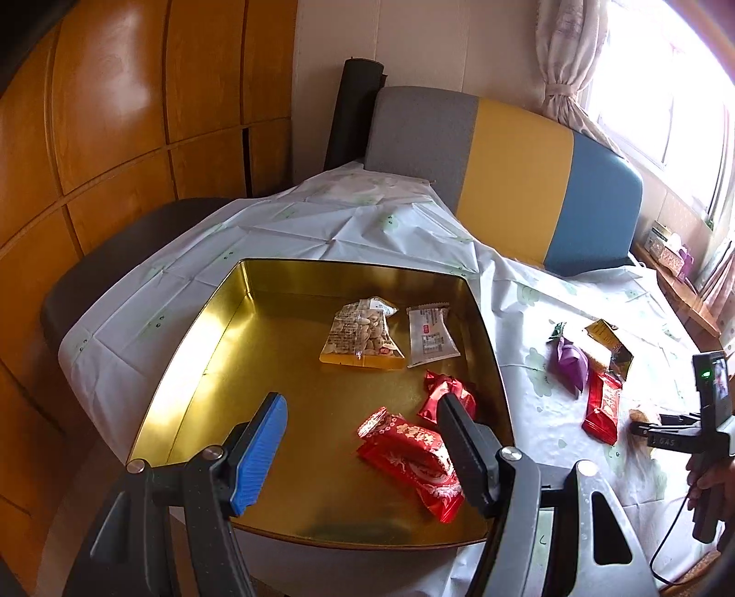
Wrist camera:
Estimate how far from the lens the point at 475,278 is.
Around 41 centimetres.
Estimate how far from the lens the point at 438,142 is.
Around 84 centimetres.
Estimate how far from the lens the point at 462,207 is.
Around 92 centimetres.
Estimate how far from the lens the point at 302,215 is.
Around 53 centimetres.
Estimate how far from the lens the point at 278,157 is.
Around 120 centimetres.
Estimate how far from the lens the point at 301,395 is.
Around 25 centimetres.
